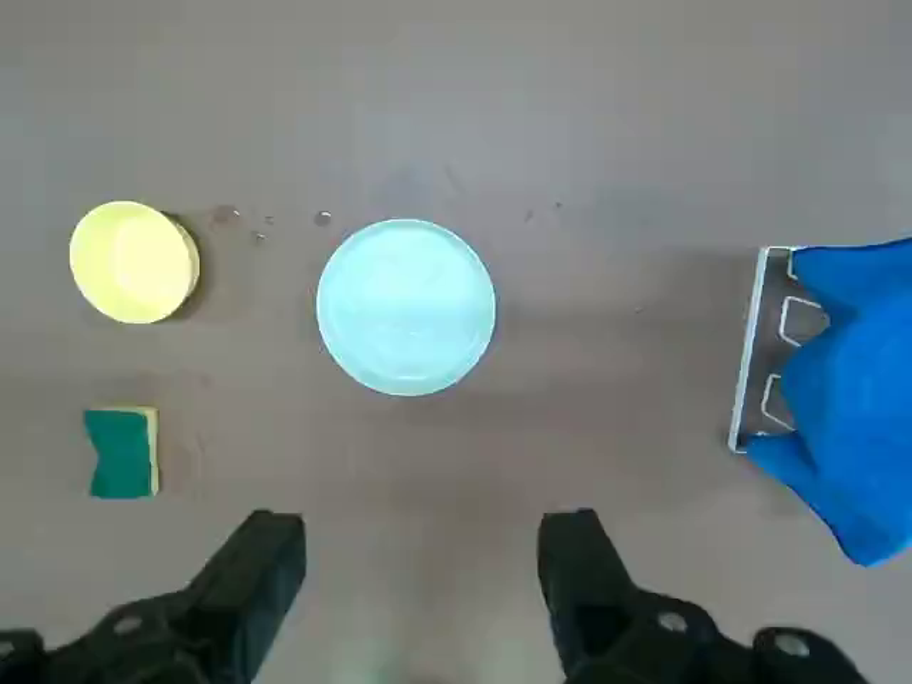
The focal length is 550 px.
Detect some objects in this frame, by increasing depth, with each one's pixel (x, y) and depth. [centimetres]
1. blue cloth: [847, 391], 43.3 cm
2. yellow cup: [133, 262], 57.1 cm
3. light blue plate: [405, 307], 58.2 cm
4. green sponge: [124, 439], 59.6 cm

